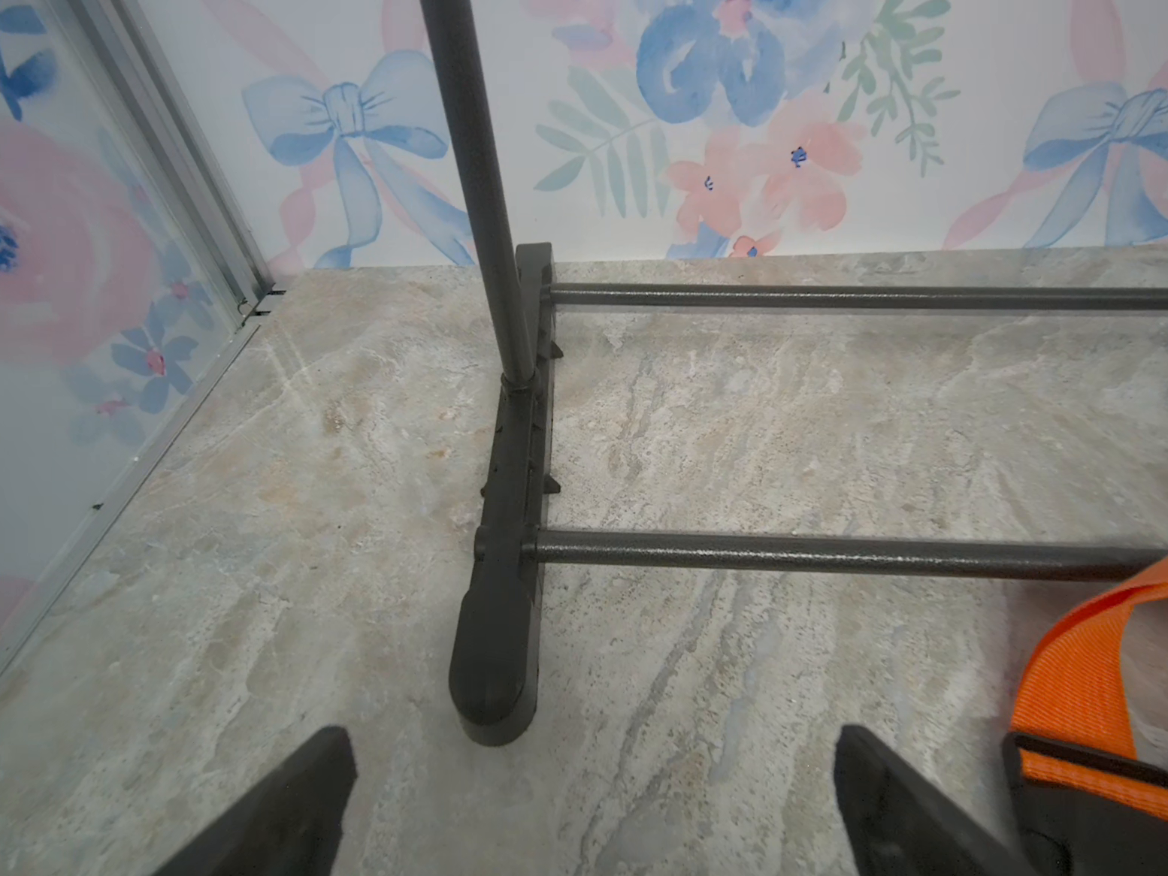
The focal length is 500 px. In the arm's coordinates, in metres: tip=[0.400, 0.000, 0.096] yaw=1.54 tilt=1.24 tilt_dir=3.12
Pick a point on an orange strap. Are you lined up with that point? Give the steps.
Orange strap: pixel (1103, 626)
Going straight down, the gripper lands at: (607, 841)
Gap right in the image ≈ 0.177 m
Gap up in the image ≈ 0.053 m
Image right, in the arm's axes = (cos(yaw), sin(yaw)) = (cos(1.54), sin(1.54)) = (0.031, 1.000)
Image up, in the arm's axes = (-sin(yaw), cos(yaw)) = (-1.000, 0.031)
Move = gap right * image right + gap up * image up = 0.177 * (0.031, 1.000) + 0.053 * (-1.000, 0.031) = (-0.048, 0.179) m
Goal = tip + move = (0.400, 0.000) + (-0.048, 0.179) = (0.352, 0.179) m
Distance to move = sqrt((-0.048)^2 + 0.179^2) = 0.185 m
Lined up (within 0.02 m)? 0.185 >= 0.02, so no
